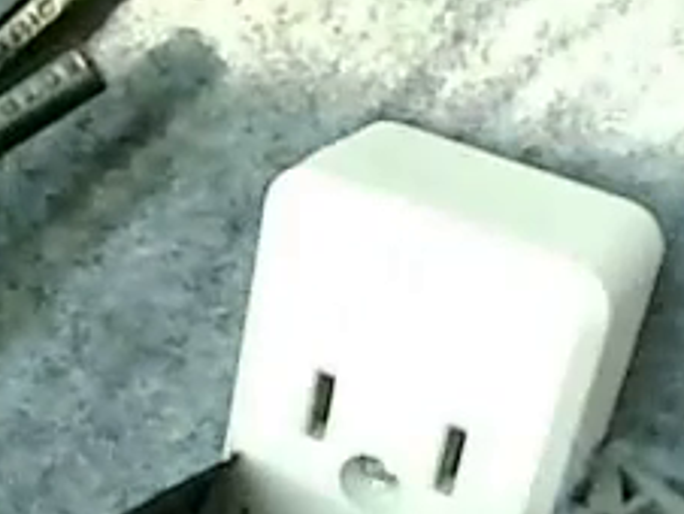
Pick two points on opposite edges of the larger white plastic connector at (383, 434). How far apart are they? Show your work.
Actual span ≈ 3.1 cm
Edge pixels: (238, 386), (560, 494)
Span in pixels = sqrt((560 - 238)^2 + (494 - 386)^2) = 340 px
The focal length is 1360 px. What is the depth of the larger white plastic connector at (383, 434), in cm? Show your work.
Distance = focal length * actual span / span in pixels = 1360 * 3.1 / 340 = 12.4 cm
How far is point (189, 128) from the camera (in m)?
0.131
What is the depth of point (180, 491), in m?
0.120
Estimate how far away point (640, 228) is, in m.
0.119
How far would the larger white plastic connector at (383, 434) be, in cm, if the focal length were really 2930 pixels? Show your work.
Distance = focal length * actual span / span in pixels = 2930 * 3.1 / 340 = 26.7 cm
